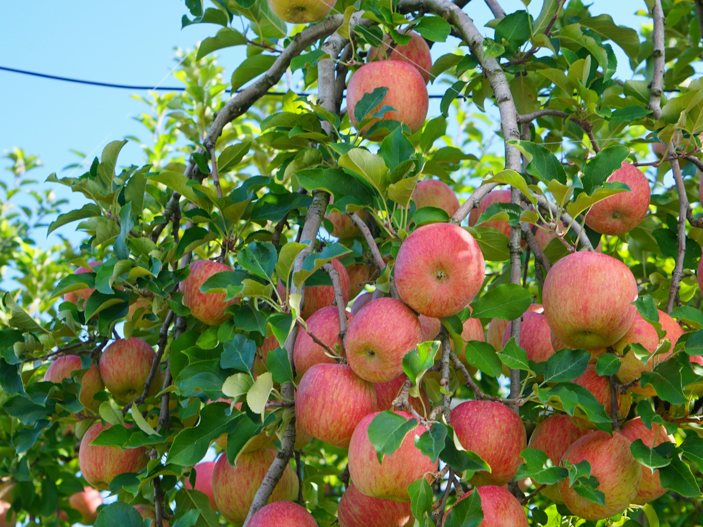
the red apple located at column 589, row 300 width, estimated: 87 mm
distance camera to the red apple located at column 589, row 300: 992 mm
